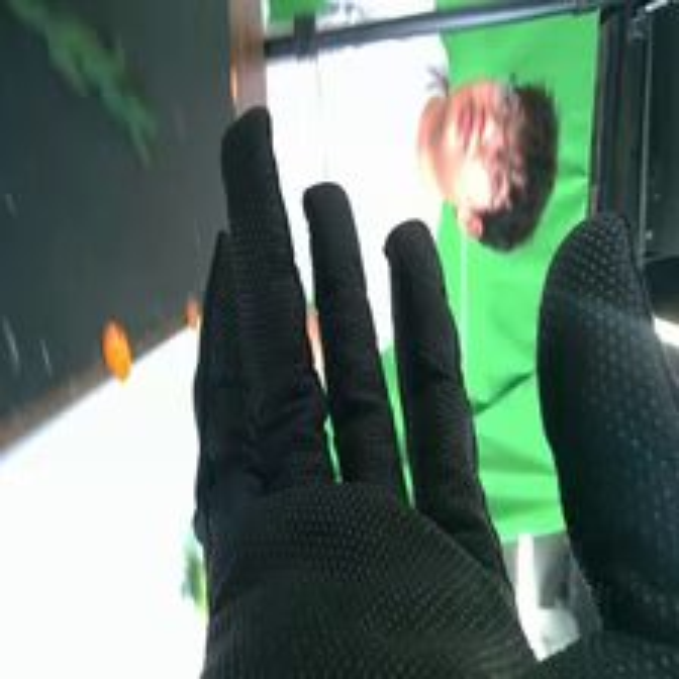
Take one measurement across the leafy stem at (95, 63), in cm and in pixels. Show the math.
Real size: about 3.5 cm
Edge pixels: (71, 87), (117, 43)
Apparent size = sqrt((117 - 71)^2 + (87 - 43)^2) = 64 px
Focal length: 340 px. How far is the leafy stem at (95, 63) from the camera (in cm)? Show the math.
Distance = focal length * real size / apparent size = 340 * 3.5 / 64 = 18.6 cm
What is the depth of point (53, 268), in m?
0.152
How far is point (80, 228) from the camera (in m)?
0.168
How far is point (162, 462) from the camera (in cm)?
22.8
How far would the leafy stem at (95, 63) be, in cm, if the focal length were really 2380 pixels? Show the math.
Distance = focal length * real size / apparent size = 2380 * 3.5 / 64 = 130.2 cm
